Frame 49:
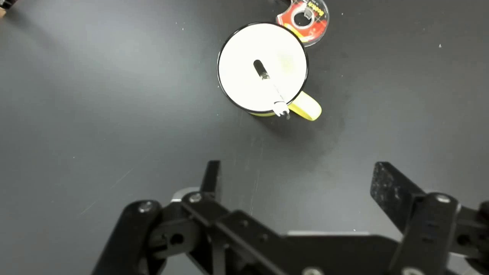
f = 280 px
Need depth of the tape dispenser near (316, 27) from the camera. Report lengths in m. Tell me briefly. Depth: 0.353 meters.
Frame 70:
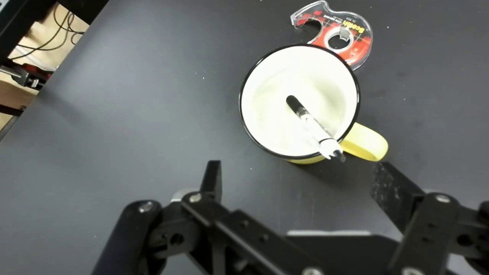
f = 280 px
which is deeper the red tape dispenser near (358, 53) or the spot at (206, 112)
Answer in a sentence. The spot at (206, 112) is the farther one.
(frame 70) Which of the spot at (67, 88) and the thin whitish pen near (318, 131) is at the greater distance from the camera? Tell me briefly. Looks like the spot at (67, 88).
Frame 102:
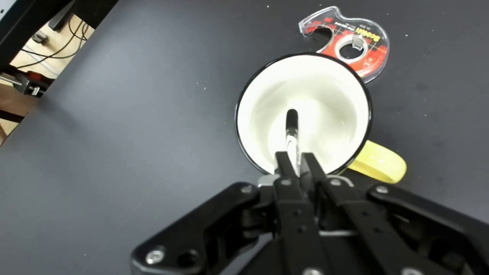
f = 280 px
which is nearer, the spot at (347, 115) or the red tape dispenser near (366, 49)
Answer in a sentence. The closer one is the spot at (347, 115).
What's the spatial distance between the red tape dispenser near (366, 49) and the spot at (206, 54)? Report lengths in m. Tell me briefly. 0.180 meters
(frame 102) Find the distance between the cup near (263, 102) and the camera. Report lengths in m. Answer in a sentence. The camera is 0.212 meters from the cup near (263, 102).
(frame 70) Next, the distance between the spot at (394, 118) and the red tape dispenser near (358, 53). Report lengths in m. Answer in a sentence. My estimate is 0.074 meters.
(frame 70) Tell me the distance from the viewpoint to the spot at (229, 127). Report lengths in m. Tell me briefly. Depth: 0.328 meters.
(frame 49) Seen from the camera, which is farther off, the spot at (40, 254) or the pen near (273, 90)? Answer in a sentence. That's the spot at (40, 254).
